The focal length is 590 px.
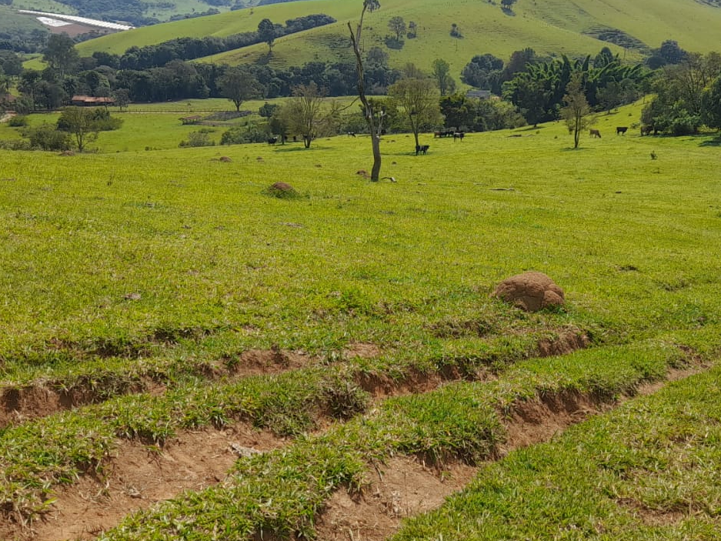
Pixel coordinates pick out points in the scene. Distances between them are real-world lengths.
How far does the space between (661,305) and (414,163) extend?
5274 centimetres

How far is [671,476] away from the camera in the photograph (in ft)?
32.8

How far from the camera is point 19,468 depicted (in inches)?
332

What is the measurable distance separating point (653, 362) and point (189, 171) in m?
32.7

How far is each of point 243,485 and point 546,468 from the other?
5205 millimetres

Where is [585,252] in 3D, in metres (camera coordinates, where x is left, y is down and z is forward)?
(-9.87, -0.79, 25.16)

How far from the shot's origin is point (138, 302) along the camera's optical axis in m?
14.4

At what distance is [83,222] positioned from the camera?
21.4 meters

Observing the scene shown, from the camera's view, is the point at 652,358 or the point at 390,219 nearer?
the point at 652,358

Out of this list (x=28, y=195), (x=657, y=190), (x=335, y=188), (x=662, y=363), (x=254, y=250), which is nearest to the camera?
(x=662, y=363)

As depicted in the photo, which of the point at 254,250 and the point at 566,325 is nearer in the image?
the point at 566,325

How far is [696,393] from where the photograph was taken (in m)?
13.1

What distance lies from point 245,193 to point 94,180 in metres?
7.67

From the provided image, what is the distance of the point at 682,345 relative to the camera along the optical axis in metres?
16.0

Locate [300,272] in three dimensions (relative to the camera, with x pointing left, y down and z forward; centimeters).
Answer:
(180, 3, 1817)

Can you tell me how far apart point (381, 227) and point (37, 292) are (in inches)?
621

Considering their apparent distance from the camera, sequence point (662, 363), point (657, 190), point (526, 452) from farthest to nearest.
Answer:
1. point (657, 190)
2. point (662, 363)
3. point (526, 452)

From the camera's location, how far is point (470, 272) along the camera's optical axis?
20048mm

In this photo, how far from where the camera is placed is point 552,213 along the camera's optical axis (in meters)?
35.5

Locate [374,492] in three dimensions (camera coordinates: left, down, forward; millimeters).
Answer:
(-237, 3483, 9363)

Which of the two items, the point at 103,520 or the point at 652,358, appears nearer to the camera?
the point at 103,520

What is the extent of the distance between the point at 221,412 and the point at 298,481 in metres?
2.36

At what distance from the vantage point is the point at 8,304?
1314cm
